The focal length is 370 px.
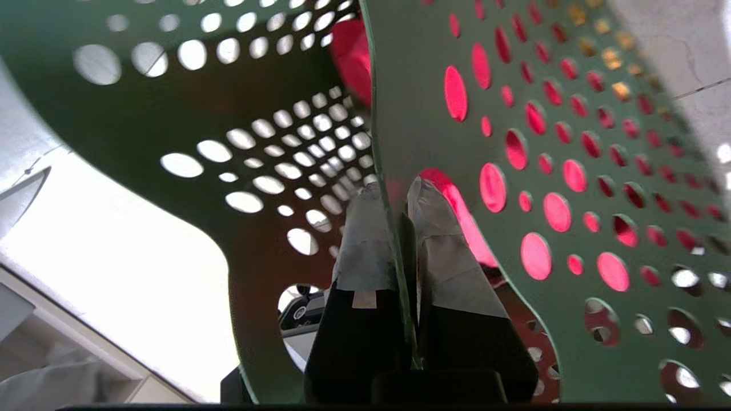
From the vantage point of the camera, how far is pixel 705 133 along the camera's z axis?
43.3cm

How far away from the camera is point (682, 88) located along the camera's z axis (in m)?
0.416
